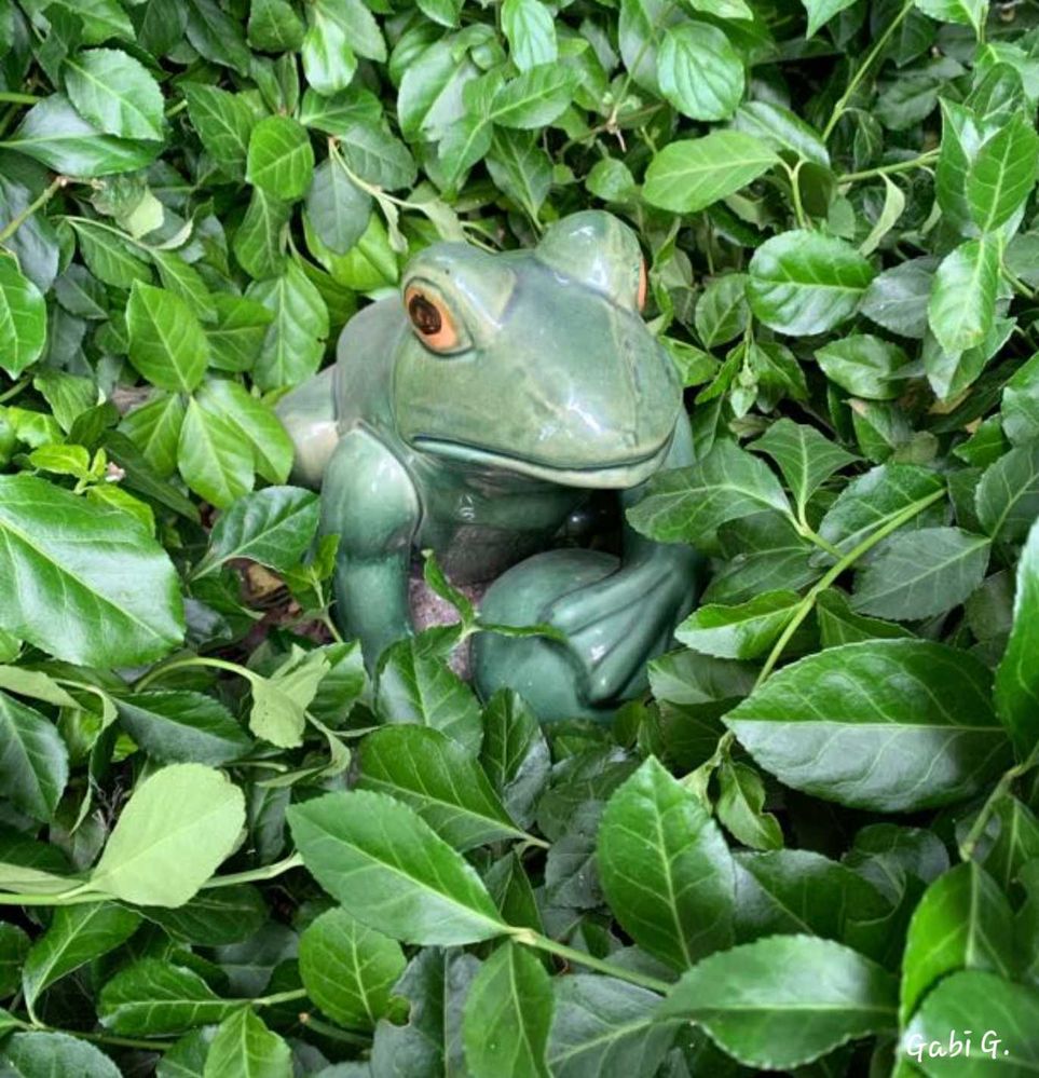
Of the green leaf at <876, 724> and the plant stem at <836, 573>, which has the smaller depth? -> The green leaf
Of the spot at <314, 169> and the frog statue, which has the smaller depth? -> The frog statue
Of the spot at <761, 132> and the spot at <570, 472>, which has the smaller depth? -> The spot at <570, 472>
From where this photo was taken, how far away is the spot at <393, 612>? I need it in m. -> Approx. 0.725 metres
Distance between the plant stem at <836, 573> and the green leaf at <876, 724> please
I need it in m. -> Approx. 0.104 metres
How far does the spot at <761, 132> sit from the frog statue at <503, 456>? I need it in m. -> Approx. 0.203 metres
Estimate, in the real 3D scene, the distance from the spot at <570, 472> to the spot at <314, 169>. I need it in m. -> Approx. 0.222 metres
